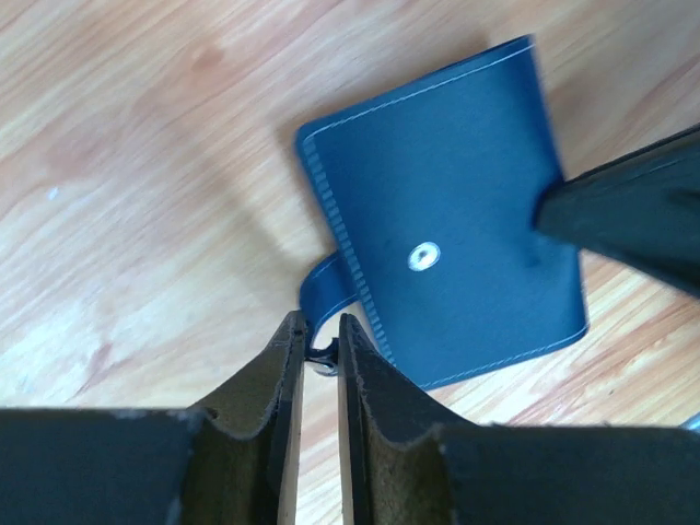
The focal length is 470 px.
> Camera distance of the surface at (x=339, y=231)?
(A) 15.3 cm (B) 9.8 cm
A
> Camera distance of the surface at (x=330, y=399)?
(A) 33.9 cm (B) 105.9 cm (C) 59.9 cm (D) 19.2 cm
D
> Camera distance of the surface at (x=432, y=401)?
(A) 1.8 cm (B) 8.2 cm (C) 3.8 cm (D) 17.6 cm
B
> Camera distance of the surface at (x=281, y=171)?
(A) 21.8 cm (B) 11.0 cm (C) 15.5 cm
C
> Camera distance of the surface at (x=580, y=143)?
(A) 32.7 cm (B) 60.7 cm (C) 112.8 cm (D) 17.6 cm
D
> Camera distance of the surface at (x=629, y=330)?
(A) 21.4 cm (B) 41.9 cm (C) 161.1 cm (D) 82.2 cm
A
